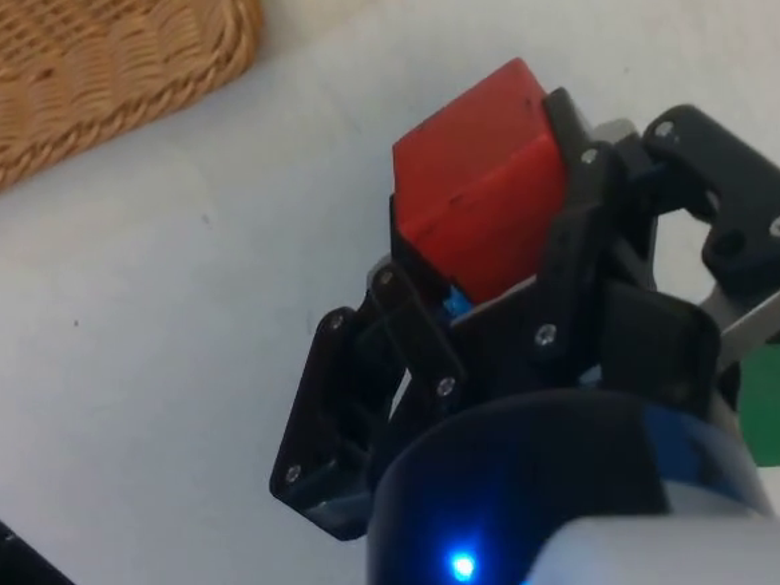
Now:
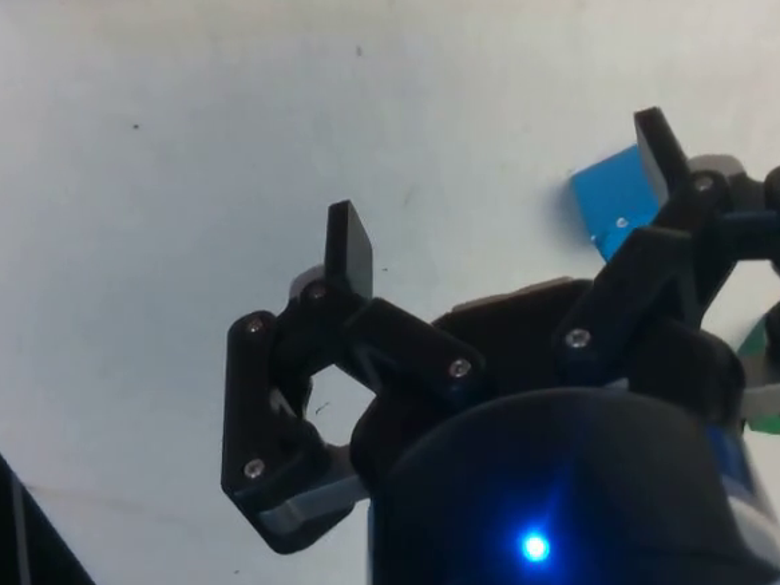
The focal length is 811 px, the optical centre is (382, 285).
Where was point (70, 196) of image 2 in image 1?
[55, 388]
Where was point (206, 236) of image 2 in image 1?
[167, 394]
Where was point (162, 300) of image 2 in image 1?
[160, 455]
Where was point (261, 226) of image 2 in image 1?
[204, 376]
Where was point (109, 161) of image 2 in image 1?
[69, 354]
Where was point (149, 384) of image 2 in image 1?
[184, 530]
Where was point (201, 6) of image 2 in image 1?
[77, 220]
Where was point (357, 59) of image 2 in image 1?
[208, 224]
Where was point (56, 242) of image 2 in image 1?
[63, 426]
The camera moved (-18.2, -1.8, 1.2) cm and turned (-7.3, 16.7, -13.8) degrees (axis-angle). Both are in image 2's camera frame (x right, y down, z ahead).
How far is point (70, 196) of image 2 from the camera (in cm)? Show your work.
Match in image 1: (55, 388)
Lens distortion: small
Without the rotation = (55, 388) rotated by (7.3, -16.7, 13.8) degrees = (-270, 166)
Disparity in x = -270 - 70 = -340 px
Pixels from centre = -270 - 382 = -652 px
Depth = (focal length · move right - pixels from centre · move ahead) / disparity = (811 · (-18.2) - (-652) · 1.2) / (-340) = (-14760.2 - (-782.4)) / (-340) = -13977.8 / (-340) = 41.1 cm
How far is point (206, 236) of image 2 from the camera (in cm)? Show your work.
Match in image 1: (167, 394)
Lens distortion: small
Without the rotation = (167, 394) rotated by (7.3, -16.7, 13.8) degrees = (-122, 206)
Disparity in x = -122 - 206 = -328 px
Pixels from centre = -122 - 382 = -504 px
Depth = (focal length · move right - pixels from centre · move ahead) / disparity = (811 · (-18.2) - (-504) · 1.2) / (-328) = (-14760.2 - (-604.8)) / (-328) = -14155.4 / (-328) = 43.2 cm
